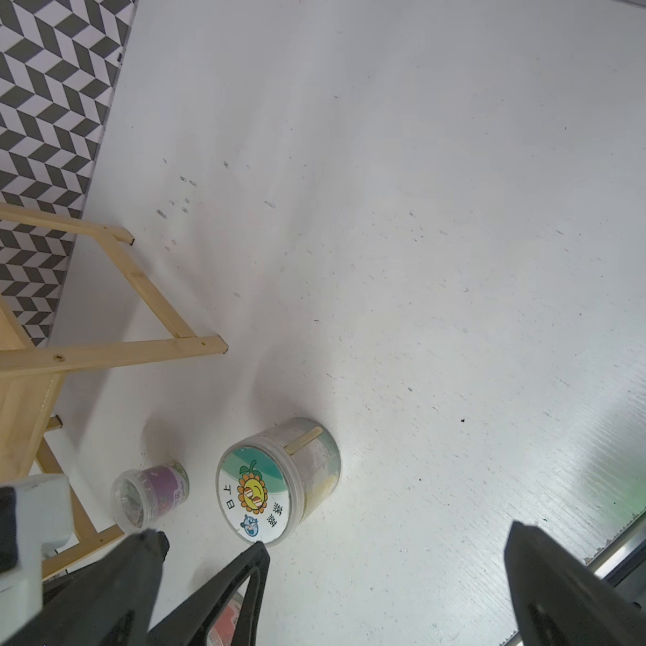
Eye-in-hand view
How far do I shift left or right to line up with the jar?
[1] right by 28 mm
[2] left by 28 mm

[2]

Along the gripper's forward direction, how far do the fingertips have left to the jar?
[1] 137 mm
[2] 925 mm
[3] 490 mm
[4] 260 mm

[1]

